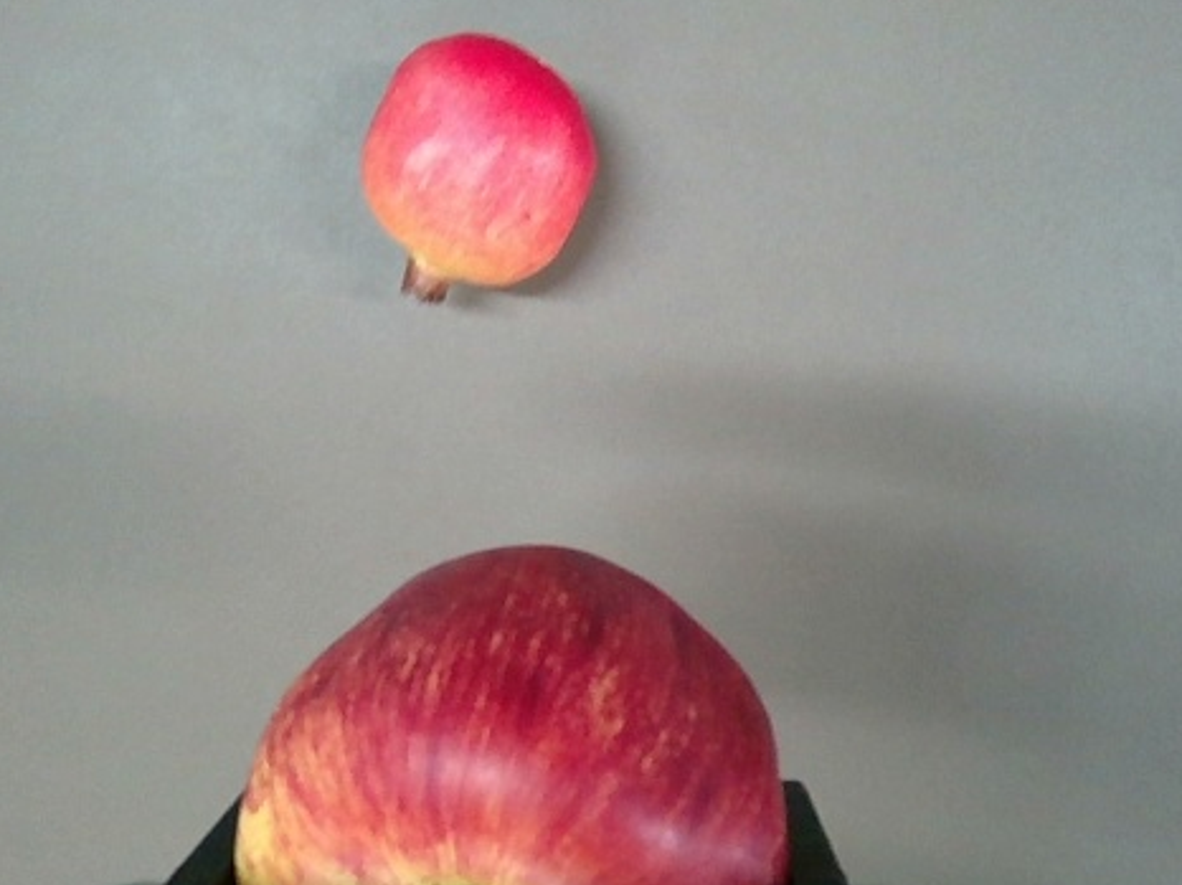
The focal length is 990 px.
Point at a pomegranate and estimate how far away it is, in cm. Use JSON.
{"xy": [480, 163], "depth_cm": 30.2}
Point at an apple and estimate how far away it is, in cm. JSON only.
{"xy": [518, 812], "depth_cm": 10.9}
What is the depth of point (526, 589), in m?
0.13
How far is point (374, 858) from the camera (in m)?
0.11
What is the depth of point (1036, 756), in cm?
39.6
